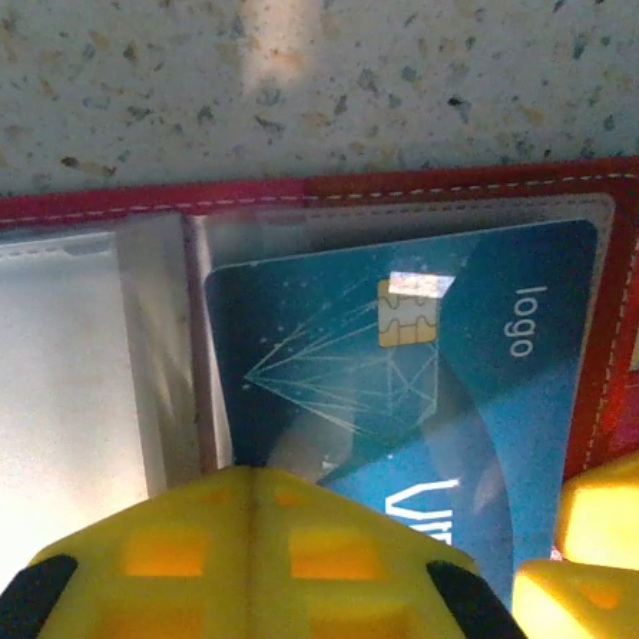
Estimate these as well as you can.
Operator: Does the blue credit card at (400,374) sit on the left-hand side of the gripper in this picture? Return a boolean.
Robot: False
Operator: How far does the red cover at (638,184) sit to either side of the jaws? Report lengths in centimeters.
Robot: Right: 6.0 cm
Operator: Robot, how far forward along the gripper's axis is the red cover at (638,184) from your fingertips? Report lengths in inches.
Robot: 0.7 in
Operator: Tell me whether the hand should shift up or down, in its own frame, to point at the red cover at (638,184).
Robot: Up
